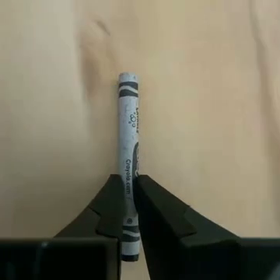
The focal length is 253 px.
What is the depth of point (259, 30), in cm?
12.5
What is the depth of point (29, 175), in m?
0.103
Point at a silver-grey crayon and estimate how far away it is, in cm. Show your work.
Position in the image: (128, 133)
Opposite edges: (127, 72), (130, 261)
Size in pixels = √((130 − 127)² + (261 − 72)²) = 189 px
True size ≈ 7.9 cm
Distance from the camera = focal length × true size ÷ size in pixels = 253 × 7.9 ÷ 189 = 10.6 cm
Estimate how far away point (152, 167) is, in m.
0.110
